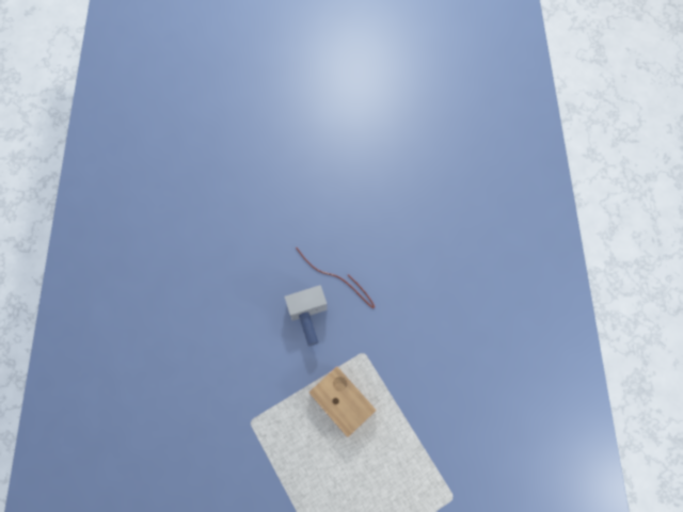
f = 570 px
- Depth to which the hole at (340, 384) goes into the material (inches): 0.3
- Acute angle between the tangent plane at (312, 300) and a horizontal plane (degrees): 0
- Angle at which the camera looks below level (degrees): 70
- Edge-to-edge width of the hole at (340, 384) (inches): 1.1
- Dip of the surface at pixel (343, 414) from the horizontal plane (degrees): 0
